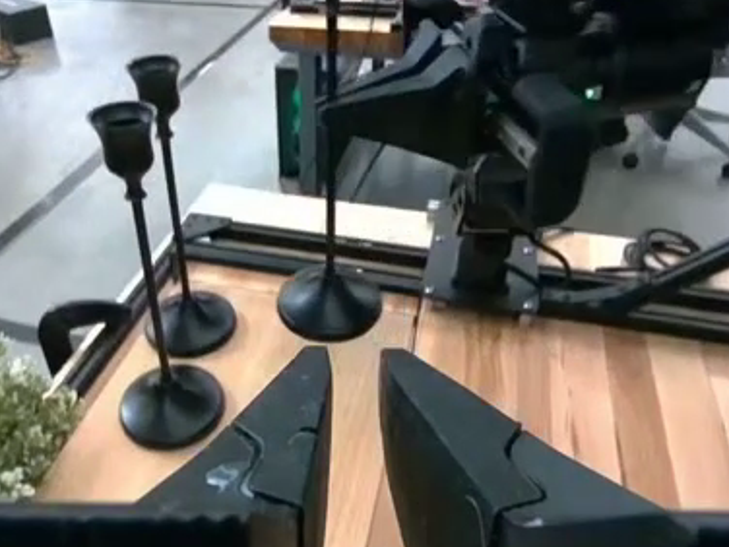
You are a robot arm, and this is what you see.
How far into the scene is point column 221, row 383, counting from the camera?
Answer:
17 inches
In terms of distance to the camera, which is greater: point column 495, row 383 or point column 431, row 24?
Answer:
point column 495, row 383
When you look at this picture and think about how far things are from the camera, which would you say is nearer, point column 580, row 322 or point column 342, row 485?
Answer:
point column 342, row 485
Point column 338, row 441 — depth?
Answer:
15 inches
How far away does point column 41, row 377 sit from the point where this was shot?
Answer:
16 inches
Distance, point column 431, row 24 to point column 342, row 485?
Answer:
10 inches
